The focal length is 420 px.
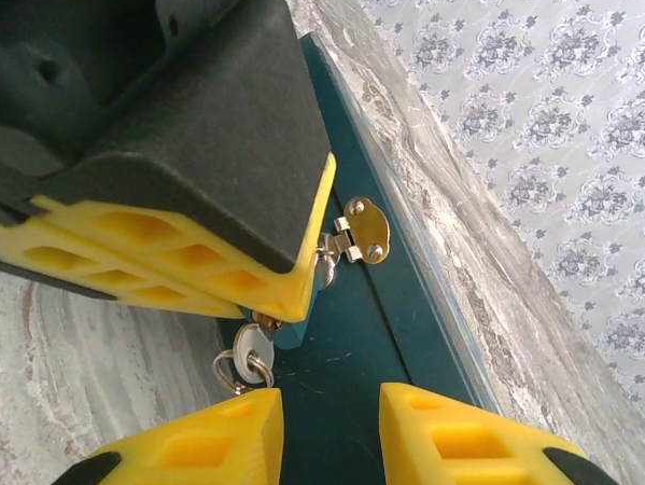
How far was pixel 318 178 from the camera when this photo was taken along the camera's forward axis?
8.7 cm

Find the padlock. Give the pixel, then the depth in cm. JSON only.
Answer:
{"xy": [294, 333], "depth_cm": 10.8}

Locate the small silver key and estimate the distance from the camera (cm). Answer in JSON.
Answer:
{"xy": [255, 343], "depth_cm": 10.1}

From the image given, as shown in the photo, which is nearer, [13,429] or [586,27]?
[13,429]

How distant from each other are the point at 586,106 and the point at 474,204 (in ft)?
0.582

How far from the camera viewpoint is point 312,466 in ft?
0.423

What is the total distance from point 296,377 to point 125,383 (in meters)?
0.084

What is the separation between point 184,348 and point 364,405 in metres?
0.106

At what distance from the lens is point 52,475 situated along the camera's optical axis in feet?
0.479

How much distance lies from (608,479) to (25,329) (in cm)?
18.6

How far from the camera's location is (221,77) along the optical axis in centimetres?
6.1

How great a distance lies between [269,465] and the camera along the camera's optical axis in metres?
0.077

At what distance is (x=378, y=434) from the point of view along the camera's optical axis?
12.2 cm

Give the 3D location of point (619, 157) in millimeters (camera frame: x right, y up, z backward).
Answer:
(354, 101, -494)

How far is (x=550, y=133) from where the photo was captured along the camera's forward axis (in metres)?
0.526

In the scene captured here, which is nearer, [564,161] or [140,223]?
[140,223]

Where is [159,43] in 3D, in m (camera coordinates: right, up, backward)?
(-0.023, 0.029, -0.061)

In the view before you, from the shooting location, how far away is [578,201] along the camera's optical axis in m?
0.530

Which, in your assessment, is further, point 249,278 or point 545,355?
point 545,355
